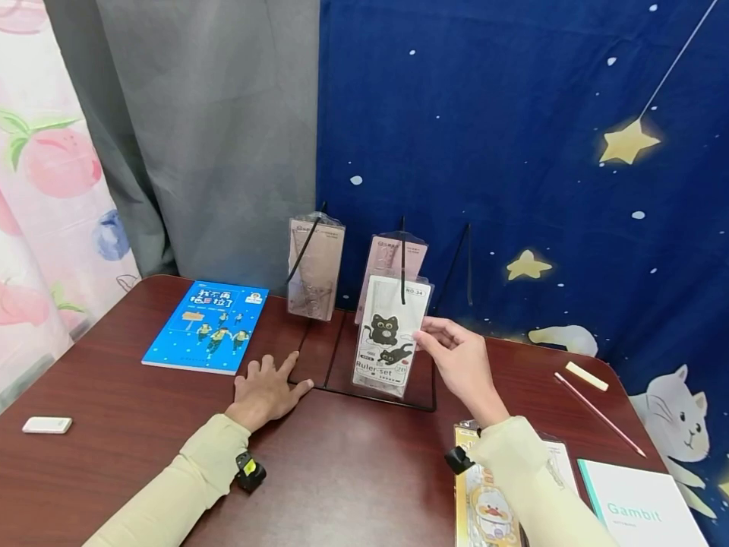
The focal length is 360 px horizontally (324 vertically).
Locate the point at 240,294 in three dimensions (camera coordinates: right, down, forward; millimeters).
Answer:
(-252, 48, 721)

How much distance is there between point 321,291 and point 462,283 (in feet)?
0.858

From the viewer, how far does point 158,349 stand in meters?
0.594

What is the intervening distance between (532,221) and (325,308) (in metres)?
0.379

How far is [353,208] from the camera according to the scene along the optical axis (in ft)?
1.945

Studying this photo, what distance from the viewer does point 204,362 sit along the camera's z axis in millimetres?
588

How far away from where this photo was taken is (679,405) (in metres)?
0.580

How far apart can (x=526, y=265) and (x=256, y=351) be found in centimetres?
50.3

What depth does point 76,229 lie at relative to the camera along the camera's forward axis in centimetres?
57.1

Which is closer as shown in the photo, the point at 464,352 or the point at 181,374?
the point at 464,352

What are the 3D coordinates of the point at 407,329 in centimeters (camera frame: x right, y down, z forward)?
(5.9, 8.6, 49.7)

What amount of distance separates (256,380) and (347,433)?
0.162 meters

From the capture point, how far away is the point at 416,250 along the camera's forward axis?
54.7 cm

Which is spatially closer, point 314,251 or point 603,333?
point 314,251

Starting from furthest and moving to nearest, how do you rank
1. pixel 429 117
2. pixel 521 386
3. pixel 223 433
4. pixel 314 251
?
pixel 521 386 > pixel 314 251 > pixel 429 117 > pixel 223 433

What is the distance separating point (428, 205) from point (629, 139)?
0.276 metres

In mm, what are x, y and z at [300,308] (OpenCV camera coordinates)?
(-118, 71, 657)

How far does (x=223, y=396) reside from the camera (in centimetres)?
56.2

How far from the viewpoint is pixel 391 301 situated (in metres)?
0.485

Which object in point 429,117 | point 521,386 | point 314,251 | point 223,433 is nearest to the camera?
point 223,433

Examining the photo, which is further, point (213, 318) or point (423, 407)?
point (213, 318)

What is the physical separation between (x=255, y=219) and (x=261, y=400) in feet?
1.104

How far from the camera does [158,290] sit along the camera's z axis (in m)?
0.712
